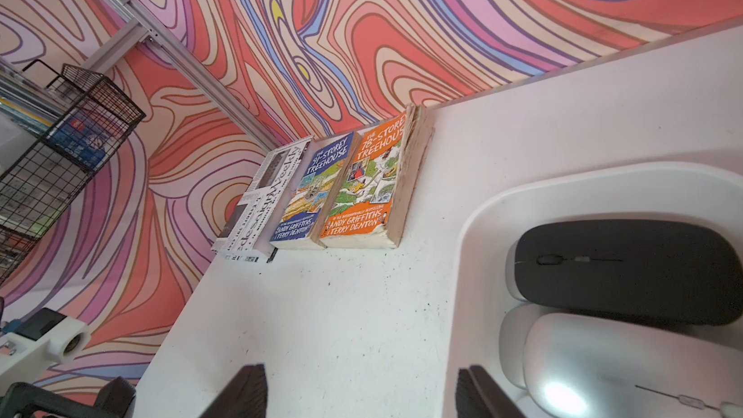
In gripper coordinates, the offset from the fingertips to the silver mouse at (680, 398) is 15.0 centimeters right, 5.2 centimeters down and 3.2 centimeters forward.
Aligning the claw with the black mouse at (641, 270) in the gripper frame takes 16.1 centimeters right and 2.1 centimeters down.
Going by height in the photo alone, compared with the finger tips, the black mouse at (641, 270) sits higher.
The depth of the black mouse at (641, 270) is 17.8 centimeters.
